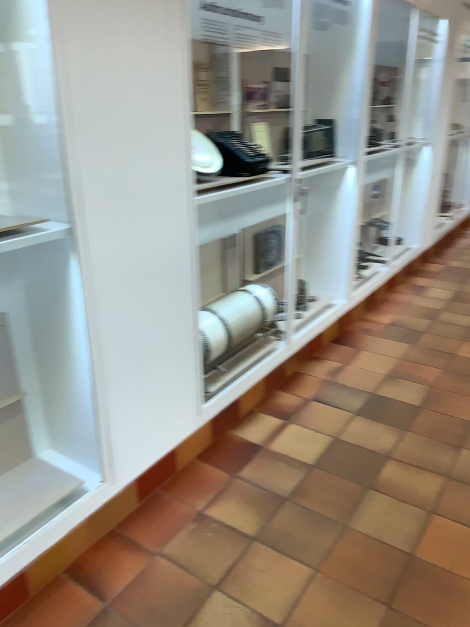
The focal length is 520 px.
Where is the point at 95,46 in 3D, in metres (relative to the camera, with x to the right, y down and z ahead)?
(-0.41, -0.77, 1.54)

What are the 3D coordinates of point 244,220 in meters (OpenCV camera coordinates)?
(0.06, -0.50, 2.99)

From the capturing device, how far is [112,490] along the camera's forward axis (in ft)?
6.58

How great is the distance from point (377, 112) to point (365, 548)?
2.58 metres

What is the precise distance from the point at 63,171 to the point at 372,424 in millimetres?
1861

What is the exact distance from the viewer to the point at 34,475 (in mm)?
1963

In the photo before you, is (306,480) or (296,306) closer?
(306,480)

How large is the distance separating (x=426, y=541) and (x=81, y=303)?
1.49 m

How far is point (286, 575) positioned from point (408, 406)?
1.29m

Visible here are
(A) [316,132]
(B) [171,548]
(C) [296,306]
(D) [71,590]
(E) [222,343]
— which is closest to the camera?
(D) [71,590]

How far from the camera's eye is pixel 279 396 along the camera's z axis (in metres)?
2.84

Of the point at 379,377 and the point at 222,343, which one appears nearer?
the point at 222,343

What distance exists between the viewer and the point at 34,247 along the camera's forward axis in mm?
1776

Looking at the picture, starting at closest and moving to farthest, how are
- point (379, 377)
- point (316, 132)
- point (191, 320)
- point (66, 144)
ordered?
point (66, 144), point (191, 320), point (379, 377), point (316, 132)

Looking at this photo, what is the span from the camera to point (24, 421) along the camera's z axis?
79.6 inches

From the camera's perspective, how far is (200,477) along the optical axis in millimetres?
2236

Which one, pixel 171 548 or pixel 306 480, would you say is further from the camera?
pixel 306 480

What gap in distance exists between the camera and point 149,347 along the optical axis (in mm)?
2002

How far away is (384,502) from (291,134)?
2.10 m

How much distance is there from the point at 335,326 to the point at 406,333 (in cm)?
49

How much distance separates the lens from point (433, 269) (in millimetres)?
4941

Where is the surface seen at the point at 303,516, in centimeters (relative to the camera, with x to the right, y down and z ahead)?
(27, 81, 201)

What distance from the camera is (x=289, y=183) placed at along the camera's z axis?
3.22 m
